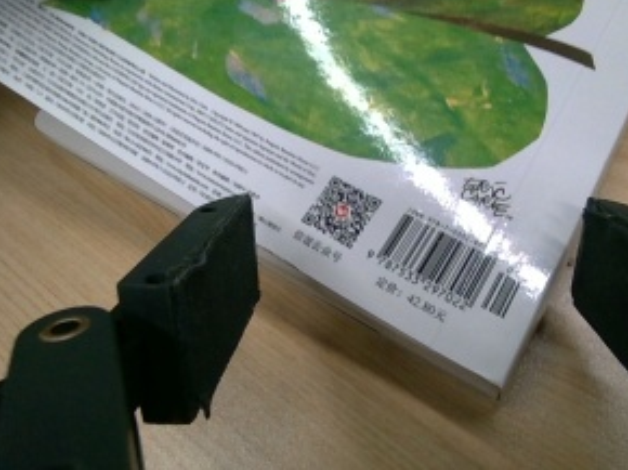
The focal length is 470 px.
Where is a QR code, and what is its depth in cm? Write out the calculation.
Location: (341, 215)
Edges: (329, 234), (355, 187)
Apparent span = √((355 - 329)² + (234 - 187)²) = 54 px
Real span ≈ 1.4 cm
Depth = focal length · real span / apparent span = 470 · 1.4 / 54 = 12.2 cm
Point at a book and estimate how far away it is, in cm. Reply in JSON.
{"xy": [395, 89], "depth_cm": 12.3}
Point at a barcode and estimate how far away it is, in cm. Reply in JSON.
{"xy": [423, 250], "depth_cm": 11.1}
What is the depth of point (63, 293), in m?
0.136
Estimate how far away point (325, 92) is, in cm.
13.3
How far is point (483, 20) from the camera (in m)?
0.127
